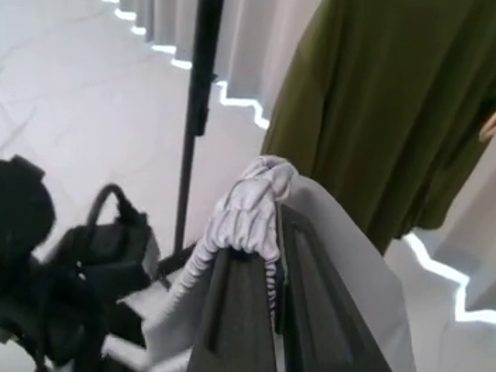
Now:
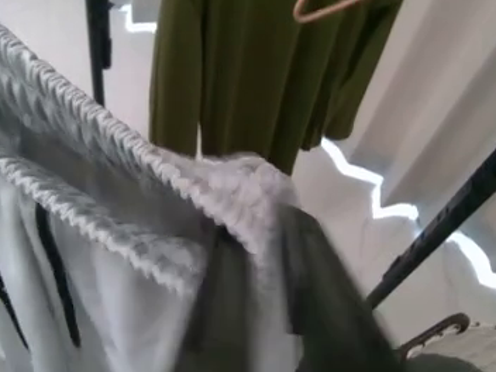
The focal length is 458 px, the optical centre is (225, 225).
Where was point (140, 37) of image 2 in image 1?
[231, 110]
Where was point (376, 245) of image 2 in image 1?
[458, 352]
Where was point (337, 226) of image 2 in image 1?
[416, 324]
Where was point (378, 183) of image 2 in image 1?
[463, 284]
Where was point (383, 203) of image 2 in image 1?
[469, 307]
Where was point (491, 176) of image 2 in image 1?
out of view
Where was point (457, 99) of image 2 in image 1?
out of view
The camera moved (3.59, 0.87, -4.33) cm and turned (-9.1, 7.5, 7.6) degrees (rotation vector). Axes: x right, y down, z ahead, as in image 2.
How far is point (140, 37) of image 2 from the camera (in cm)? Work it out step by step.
In image 1: (231, 110)
Lens distortion: small
Without the rotation = (231, 110) rotated by (9.1, -7.5, -7.6) degrees = (148, 32)
Disparity in x = 148 - 140 = 8 px, too small to triangulate
Depth by eye ≈ 177.6 cm
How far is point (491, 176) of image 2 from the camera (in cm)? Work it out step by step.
In image 1: out of view, so can't triangulate
Depth by eye ≈ 54.4 cm
